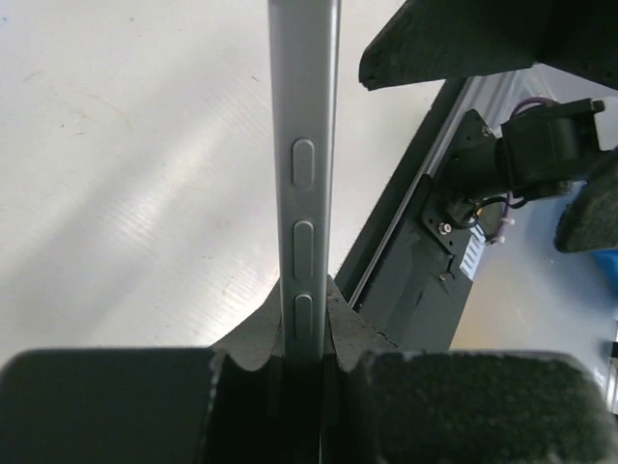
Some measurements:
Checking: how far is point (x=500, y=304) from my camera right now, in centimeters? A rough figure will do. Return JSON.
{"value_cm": 49}
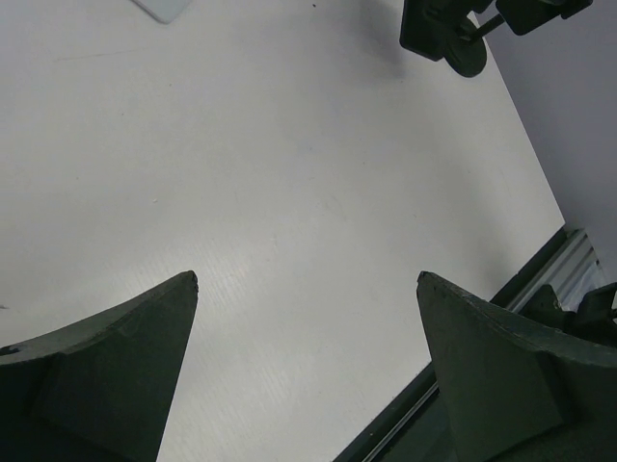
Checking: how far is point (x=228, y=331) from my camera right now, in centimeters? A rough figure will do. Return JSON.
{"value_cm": 35}
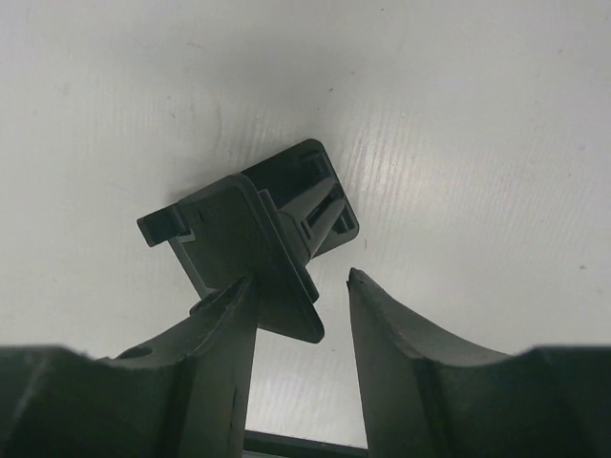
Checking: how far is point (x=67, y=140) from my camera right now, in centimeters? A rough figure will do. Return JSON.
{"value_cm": 23}
